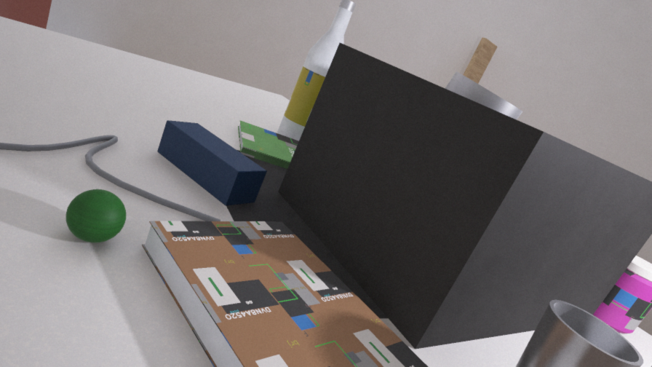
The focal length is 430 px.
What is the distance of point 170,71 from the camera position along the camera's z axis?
3.443 feet

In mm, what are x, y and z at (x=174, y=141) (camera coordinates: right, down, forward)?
(-193, -53, 548)

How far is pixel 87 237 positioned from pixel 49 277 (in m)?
0.042

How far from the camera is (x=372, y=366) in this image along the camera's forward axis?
0.309 metres

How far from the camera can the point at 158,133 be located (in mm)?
632

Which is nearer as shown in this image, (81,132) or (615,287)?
(81,132)

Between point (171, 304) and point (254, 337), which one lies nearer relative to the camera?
point (254, 337)

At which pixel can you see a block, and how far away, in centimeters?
(212,162), 51.3 centimeters

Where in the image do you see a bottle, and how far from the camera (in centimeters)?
(314, 73), 86.5 centimeters

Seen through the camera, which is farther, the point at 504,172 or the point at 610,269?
the point at 610,269

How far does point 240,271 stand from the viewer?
35.0 centimetres

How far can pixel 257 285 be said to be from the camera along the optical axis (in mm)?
342

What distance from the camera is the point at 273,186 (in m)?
0.628

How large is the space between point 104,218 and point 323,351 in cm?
19.3

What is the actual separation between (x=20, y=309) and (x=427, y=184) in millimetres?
328

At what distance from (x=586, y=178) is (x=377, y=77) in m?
0.235

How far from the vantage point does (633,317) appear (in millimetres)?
643

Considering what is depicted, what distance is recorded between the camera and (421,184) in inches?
16.37

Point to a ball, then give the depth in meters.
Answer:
(95, 215), 0.326 meters

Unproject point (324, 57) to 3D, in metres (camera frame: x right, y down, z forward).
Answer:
(-0.002, -0.250, 0.854)
